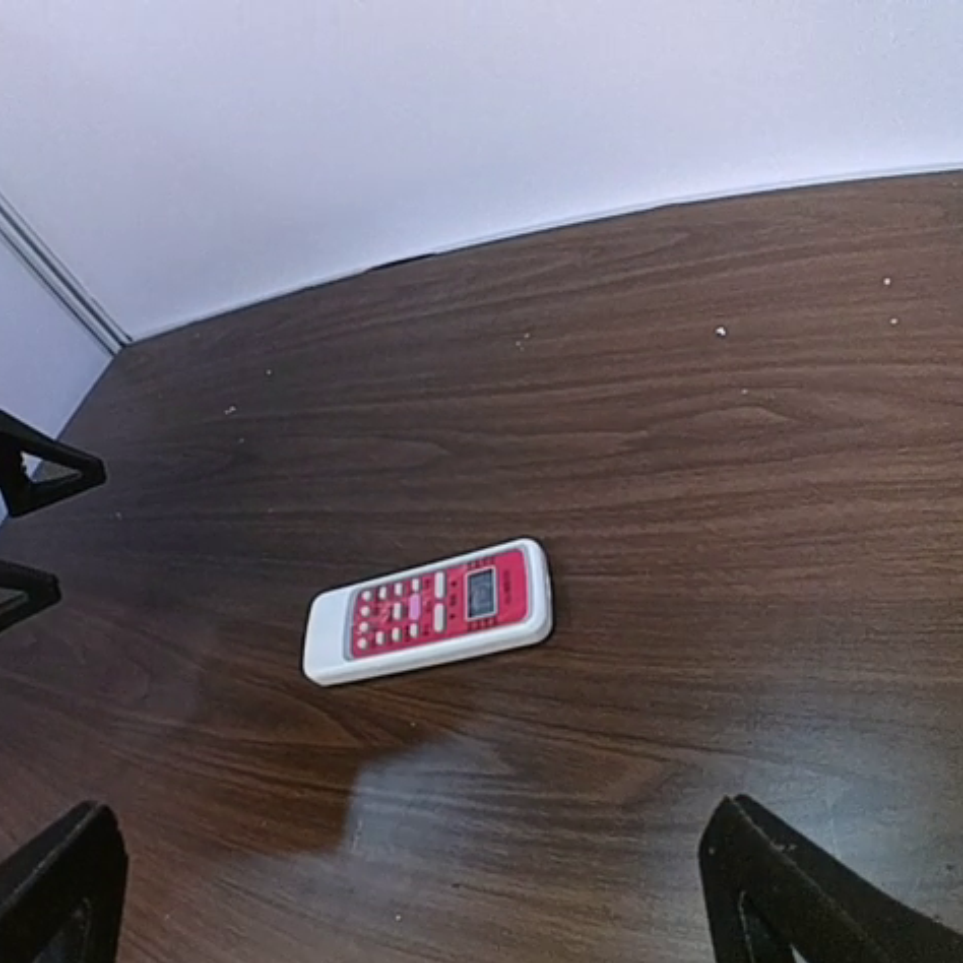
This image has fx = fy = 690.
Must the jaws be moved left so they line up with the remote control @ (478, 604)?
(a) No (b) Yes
(a)
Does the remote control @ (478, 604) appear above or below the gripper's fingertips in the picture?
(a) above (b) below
(a)
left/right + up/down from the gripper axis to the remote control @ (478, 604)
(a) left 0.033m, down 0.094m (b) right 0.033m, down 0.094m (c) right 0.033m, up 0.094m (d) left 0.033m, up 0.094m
(b)
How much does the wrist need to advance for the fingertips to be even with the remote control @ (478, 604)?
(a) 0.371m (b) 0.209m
(b)
